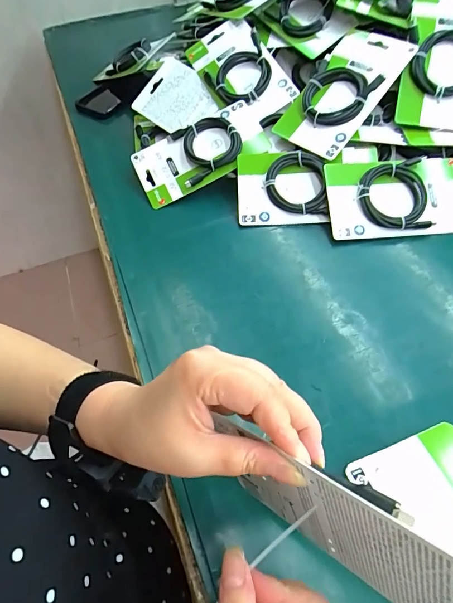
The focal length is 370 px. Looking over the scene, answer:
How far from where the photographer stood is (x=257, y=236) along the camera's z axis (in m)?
0.47

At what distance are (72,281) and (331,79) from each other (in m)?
1.27

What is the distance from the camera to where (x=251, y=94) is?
535mm

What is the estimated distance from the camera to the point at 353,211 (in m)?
0.45

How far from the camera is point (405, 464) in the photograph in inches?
11.79

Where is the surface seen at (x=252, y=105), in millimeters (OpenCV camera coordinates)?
(37, -281, 536)

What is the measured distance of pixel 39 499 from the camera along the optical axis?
0.22 metres

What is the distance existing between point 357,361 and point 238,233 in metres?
0.21

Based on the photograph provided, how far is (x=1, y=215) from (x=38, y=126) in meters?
0.34

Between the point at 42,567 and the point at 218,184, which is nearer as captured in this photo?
the point at 42,567

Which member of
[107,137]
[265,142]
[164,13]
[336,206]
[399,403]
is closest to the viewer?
[399,403]

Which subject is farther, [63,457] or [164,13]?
[164,13]

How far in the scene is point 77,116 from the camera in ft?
2.11

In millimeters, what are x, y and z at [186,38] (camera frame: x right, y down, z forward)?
(-67, -445, 631)

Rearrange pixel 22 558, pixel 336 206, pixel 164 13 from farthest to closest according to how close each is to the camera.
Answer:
pixel 164 13 > pixel 336 206 > pixel 22 558

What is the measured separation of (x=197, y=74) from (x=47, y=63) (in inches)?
24.59

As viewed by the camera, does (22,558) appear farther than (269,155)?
No

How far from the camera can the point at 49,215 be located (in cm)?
134.5

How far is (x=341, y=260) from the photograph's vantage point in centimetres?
43.8

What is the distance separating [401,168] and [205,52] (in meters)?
0.35

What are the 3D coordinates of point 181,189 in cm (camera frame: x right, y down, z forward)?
(-6.1, -15.2, 50.5)

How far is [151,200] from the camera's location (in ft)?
1.66

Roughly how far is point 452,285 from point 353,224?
128 mm
